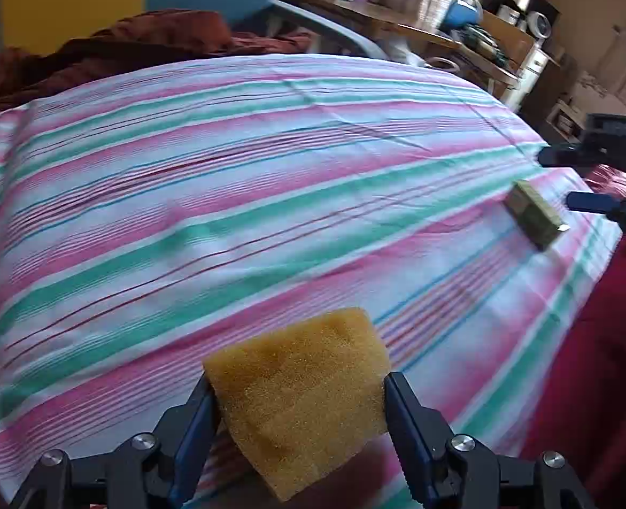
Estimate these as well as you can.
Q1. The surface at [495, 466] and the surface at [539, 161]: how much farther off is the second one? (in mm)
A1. 154

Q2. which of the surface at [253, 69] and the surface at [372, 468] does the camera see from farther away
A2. surface at [253, 69]

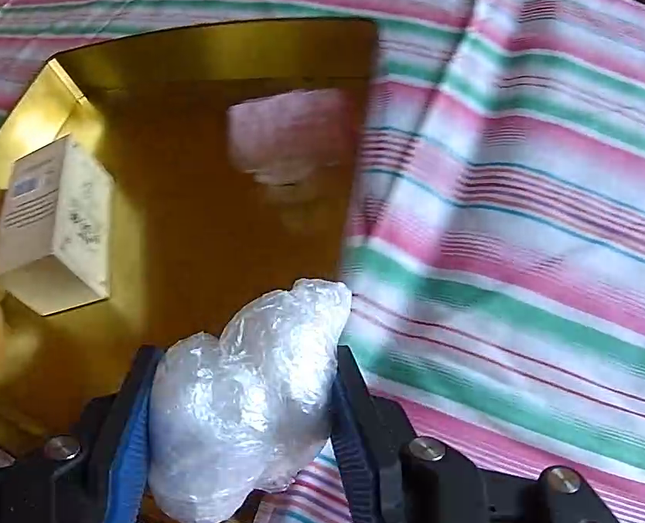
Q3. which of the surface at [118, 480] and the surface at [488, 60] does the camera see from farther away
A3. surface at [488, 60]

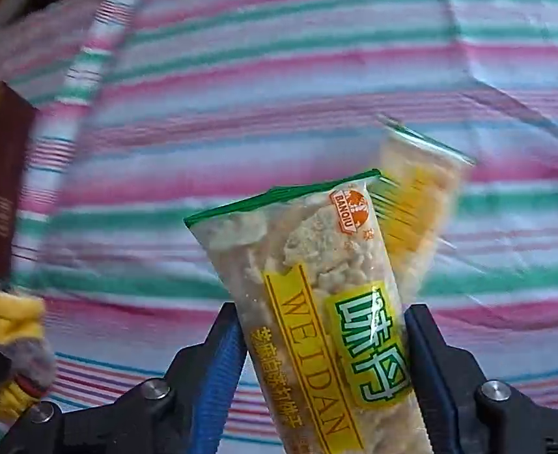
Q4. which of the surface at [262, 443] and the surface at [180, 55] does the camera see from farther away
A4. surface at [180, 55]

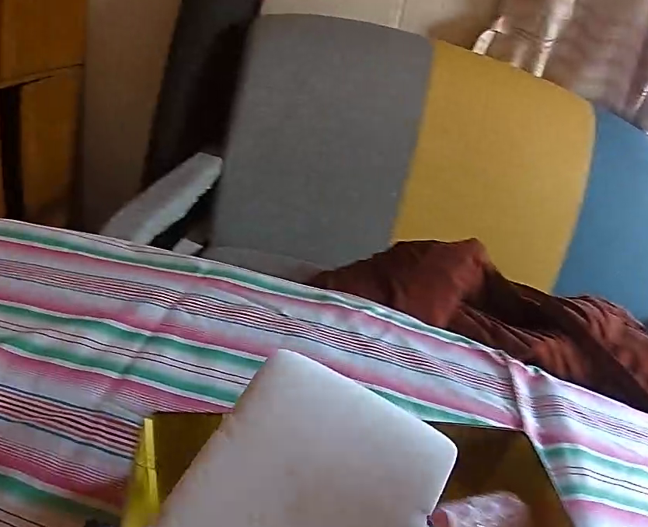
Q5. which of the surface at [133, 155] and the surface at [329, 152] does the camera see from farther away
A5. surface at [133, 155]

